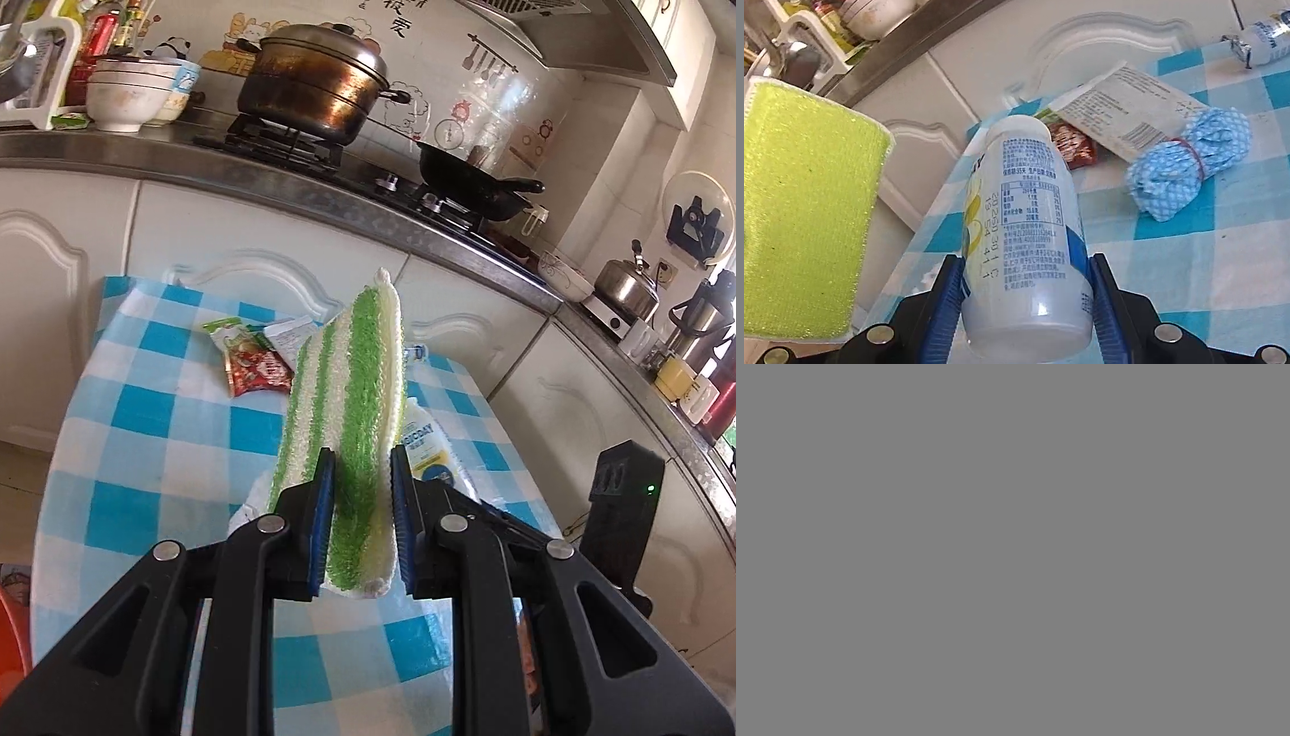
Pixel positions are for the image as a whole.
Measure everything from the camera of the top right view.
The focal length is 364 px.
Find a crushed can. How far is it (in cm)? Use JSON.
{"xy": [1272, 35], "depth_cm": 25.9}
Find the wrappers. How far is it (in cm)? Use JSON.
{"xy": [1122, 120], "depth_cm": 29.6}
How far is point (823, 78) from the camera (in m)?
0.60
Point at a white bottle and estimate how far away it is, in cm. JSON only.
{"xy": [1022, 232], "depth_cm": 10.5}
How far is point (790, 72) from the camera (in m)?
0.56
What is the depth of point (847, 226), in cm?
16.0
